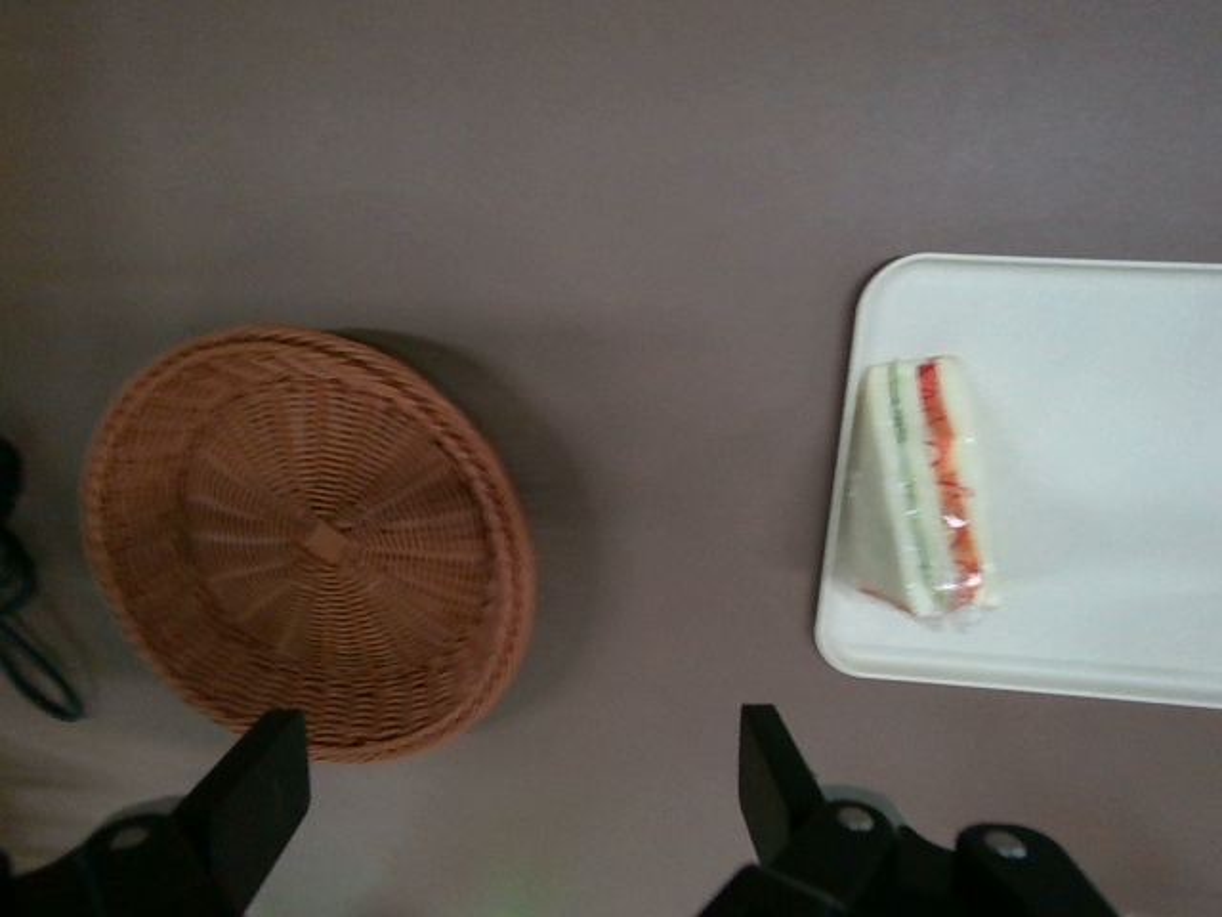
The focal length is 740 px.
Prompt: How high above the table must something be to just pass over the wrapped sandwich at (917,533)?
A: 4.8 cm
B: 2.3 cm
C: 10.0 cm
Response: C: 10.0 cm

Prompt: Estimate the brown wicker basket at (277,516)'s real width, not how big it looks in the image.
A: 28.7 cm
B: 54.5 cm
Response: A: 28.7 cm

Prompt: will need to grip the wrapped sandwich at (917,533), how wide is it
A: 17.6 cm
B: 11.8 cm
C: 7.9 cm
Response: C: 7.9 cm

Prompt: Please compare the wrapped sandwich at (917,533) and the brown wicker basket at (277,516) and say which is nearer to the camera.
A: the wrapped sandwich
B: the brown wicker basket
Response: A: the wrapped sandwich

